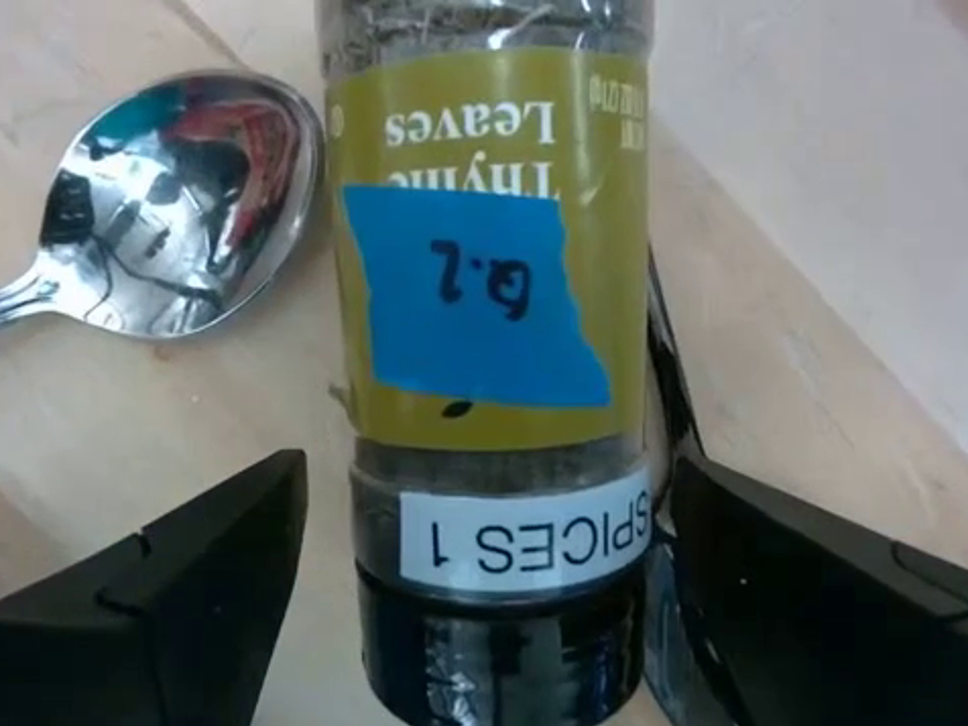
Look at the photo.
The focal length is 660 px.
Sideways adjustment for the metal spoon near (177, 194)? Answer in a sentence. Centering the tool tip on the metal spoon near (177, 194) calls for a sideways translation of 49 mm left.
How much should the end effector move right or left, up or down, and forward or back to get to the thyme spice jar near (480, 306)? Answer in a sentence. To land the fingertips on the thyme spice jar near (480, 306), translate the gripper 5 mm left, 36 mm up and 24 mm back.
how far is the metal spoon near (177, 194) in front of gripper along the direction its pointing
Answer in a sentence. Measured along the approach axis, the fingertips are short of the metal spoon near (177, 194) by 6 mm.
